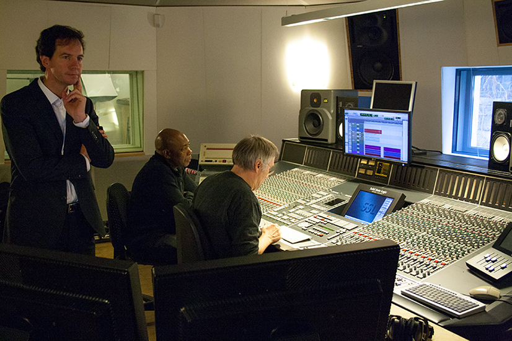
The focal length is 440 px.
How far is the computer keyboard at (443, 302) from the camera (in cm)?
140.8
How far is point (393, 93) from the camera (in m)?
3.053
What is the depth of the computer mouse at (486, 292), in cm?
142.9
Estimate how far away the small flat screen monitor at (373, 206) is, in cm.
234.4
